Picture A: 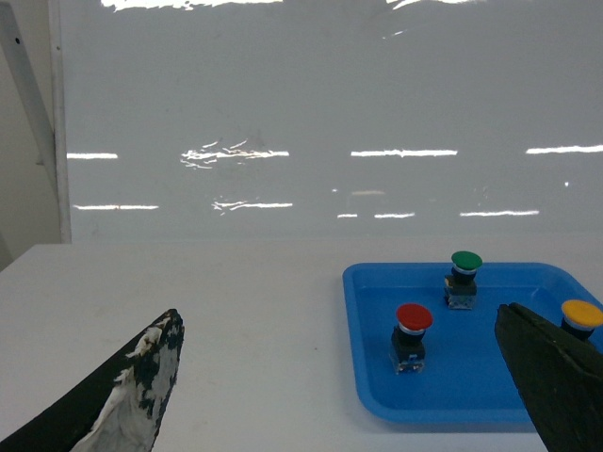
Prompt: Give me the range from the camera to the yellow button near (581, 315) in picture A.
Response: Depth: 0.401 meters.

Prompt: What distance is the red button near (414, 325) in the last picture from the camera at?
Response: It's 0.388 meters away.

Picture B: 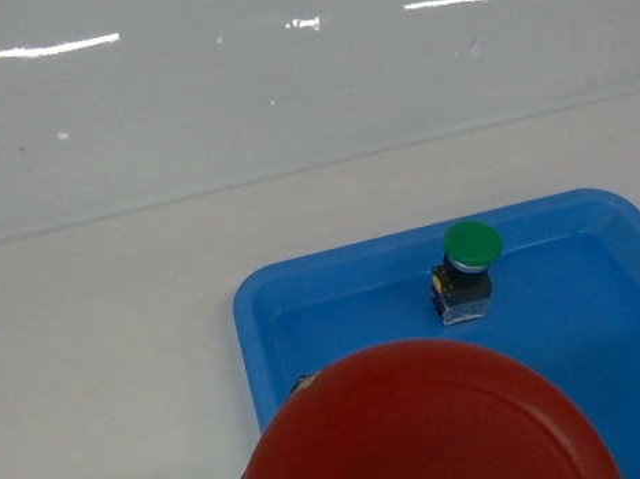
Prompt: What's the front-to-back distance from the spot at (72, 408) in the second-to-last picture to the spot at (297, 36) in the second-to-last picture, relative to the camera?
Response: Looks like 0.617 meters.

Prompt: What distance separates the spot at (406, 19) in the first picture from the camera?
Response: Roughly 0.680 meters.

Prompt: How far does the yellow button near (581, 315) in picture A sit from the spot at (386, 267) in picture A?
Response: I get 0.243 meters.

